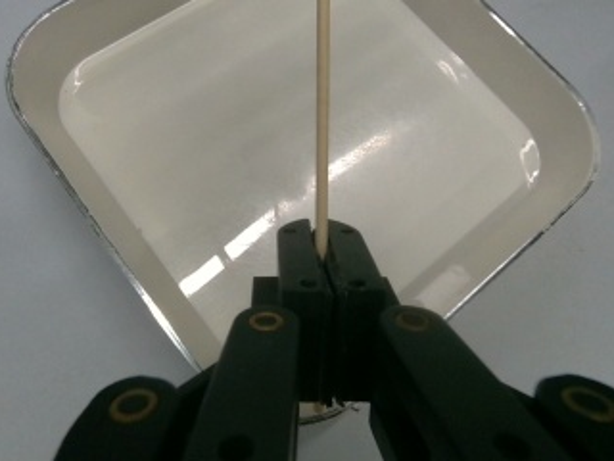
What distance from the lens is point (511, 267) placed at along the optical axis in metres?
0.146

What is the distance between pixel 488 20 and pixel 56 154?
0.151 m

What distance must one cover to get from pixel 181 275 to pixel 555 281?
0.409 ft

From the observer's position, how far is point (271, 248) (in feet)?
0.436

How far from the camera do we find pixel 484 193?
151mm

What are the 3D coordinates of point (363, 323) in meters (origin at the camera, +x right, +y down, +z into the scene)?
(0.010, 0.017, 0.076)

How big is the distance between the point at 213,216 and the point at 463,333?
0.088 metres

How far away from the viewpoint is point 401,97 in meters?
0.157

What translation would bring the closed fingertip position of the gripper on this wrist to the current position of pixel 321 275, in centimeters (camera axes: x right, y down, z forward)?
(0.3, 0.2, -2.9)

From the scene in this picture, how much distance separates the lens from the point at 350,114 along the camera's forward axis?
0.497 feet

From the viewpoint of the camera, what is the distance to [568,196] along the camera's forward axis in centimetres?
13.9

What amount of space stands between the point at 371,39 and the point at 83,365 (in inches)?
5.95

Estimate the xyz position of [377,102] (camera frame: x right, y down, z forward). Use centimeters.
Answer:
(2.5, -4.7, 15.5)

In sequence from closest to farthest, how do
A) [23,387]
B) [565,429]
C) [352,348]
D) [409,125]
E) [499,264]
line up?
[565,429] → [352,348] → [23,387] → [499,264] → [409,125]

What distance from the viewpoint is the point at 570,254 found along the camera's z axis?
151mm

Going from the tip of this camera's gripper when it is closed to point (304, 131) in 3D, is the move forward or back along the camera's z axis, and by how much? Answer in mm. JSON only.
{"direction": "forward", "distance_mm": 33}

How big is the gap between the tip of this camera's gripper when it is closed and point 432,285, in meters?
0.048

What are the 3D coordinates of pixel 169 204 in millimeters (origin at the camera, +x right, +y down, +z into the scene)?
(-44, -8, 131)

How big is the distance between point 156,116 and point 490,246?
0.121 meters

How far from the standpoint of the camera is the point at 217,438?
4.6 centimetres

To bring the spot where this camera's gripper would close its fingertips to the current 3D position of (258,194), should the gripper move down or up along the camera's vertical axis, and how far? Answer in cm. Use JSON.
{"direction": "up", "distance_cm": 1.9}

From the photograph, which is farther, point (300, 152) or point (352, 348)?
point (300, 152)

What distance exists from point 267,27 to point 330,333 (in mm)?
124

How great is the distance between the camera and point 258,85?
0.149m

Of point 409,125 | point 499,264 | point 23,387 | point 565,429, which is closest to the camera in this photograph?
point 565,429

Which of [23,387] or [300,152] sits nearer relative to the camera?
[23,387]

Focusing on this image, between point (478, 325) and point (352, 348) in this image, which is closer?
point (352, 348)
